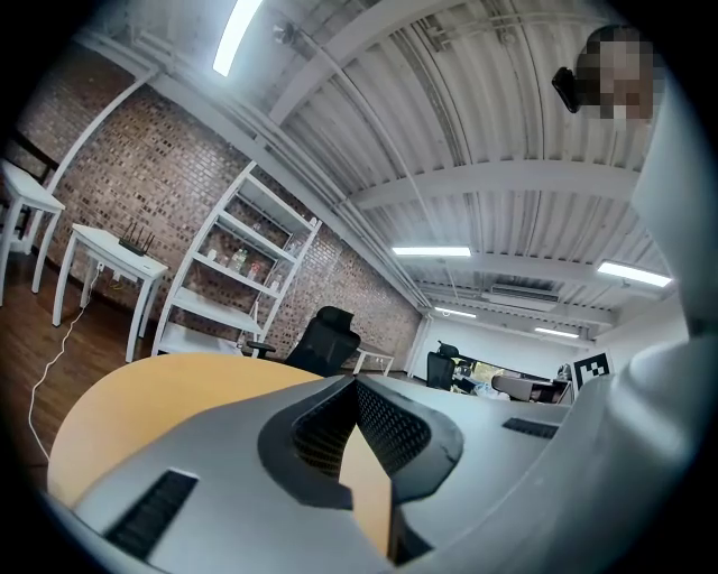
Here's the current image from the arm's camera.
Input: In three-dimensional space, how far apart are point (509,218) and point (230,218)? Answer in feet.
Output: around 10 feet
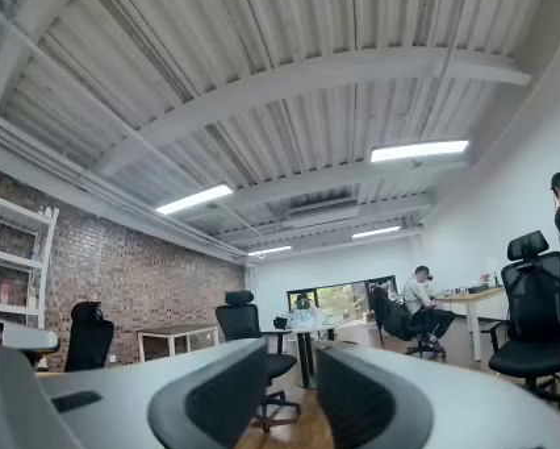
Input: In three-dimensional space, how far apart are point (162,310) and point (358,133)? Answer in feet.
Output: around 14 feet
